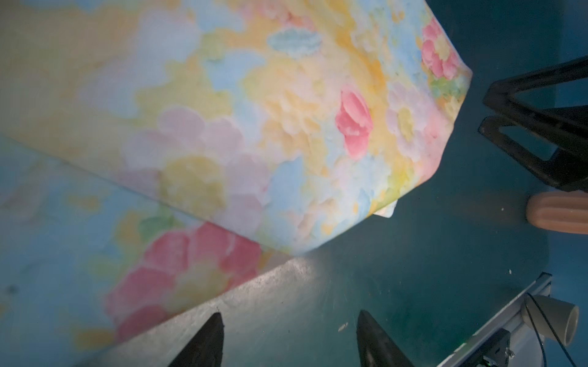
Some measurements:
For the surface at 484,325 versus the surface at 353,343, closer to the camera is the surface at 353,343.
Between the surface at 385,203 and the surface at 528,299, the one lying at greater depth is the surface at 528,299.
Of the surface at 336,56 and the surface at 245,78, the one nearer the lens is the surface at 245,78.
